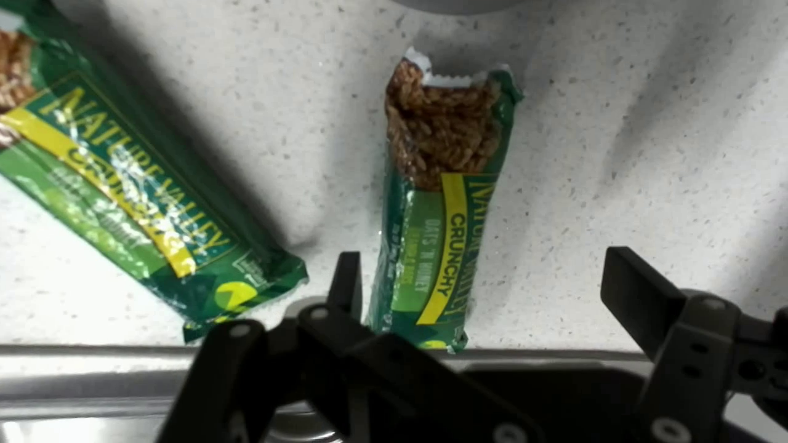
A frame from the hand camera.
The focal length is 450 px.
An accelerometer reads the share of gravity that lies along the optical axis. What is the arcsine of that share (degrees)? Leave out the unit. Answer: 57
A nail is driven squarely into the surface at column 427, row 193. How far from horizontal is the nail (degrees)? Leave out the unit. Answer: 83
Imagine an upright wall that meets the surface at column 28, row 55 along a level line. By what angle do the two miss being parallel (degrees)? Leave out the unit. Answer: 60
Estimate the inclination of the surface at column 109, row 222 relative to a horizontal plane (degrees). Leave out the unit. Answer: 4
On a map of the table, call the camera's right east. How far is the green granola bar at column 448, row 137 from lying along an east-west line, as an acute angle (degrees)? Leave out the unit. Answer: 84
